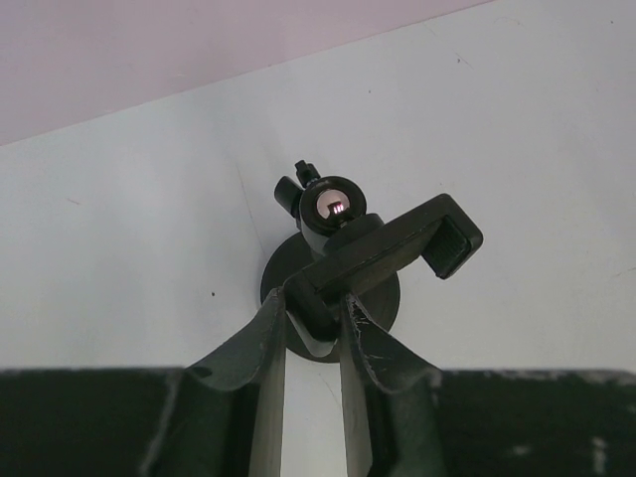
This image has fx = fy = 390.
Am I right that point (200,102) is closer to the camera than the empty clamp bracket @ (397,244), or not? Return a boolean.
False
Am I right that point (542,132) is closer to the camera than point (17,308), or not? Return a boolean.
False
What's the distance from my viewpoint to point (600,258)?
~33.5 cm.
